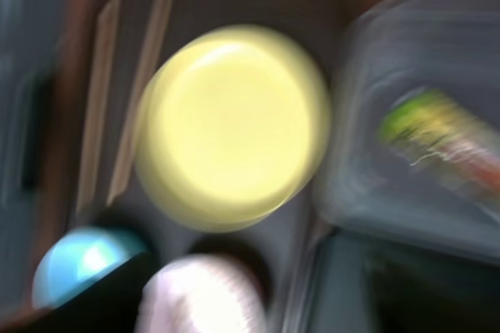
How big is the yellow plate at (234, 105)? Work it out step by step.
Actual size: about 22.4 cm
Opposite edges: (146, 190), (313, 65)
Size in pixels = sqrt((313 - 146)^2 + (190 - 65)^2) = 209 px
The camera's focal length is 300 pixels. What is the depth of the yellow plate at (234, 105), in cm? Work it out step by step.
Distance = focal length * actual size / size in pixels = 300 * 22.4 / 209 = 32.2 cm
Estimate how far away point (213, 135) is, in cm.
31.3
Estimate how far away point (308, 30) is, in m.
0.283
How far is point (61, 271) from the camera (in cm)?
34.1
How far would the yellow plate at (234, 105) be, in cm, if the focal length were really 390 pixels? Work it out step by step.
Distance = focal length * actual size / size in pixels = 390 * 22.4 / 209 = 41.8 cm
